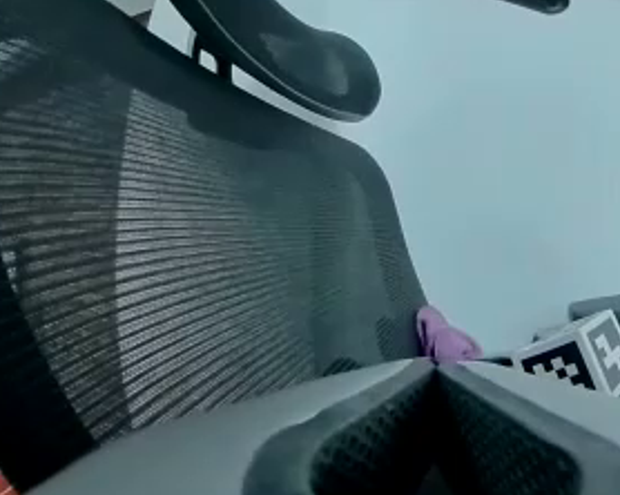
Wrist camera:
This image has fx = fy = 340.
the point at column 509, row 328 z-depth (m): 0.50
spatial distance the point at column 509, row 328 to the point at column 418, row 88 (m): 0.47
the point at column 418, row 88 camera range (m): 0.55
